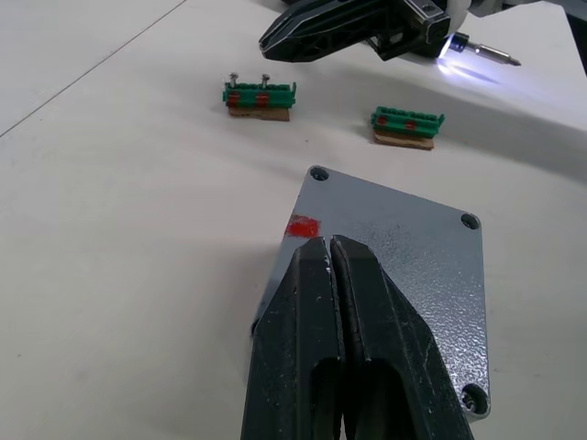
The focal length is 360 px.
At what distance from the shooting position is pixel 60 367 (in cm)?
12.9

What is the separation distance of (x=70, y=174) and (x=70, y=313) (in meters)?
0.082

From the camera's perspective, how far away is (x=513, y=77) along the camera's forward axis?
0.326 metres

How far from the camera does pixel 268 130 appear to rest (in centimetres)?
23.3

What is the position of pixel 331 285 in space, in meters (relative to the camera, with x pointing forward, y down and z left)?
(0.072, 0.014, -0.008)

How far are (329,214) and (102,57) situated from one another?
0.759 feet

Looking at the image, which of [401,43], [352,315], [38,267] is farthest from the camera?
[401,43]

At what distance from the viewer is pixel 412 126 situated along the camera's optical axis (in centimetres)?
23.2

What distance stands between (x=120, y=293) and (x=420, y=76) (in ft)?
0.919

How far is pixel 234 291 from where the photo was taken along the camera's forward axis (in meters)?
0.157

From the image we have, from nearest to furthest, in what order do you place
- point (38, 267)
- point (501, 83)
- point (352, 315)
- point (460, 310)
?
point (352, 315) → point (460, 310) → point (38, 267) → point (501, 83)

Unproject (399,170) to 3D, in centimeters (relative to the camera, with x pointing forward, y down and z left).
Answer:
(22.8, -3.0, -6.7)

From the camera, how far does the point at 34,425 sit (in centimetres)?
11.7

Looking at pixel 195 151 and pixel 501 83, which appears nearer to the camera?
pixel 195 151

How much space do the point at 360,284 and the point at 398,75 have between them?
0.273m

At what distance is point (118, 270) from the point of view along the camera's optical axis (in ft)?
0.514

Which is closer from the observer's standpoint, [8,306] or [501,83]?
[8,306]

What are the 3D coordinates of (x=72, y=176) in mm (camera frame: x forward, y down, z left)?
(188, -22, 117)

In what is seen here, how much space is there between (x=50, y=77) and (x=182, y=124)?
99 mm

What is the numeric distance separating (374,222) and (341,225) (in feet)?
0.042

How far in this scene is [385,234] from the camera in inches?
5.03

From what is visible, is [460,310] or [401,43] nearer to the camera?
[460,310]

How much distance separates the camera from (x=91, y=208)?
176mm
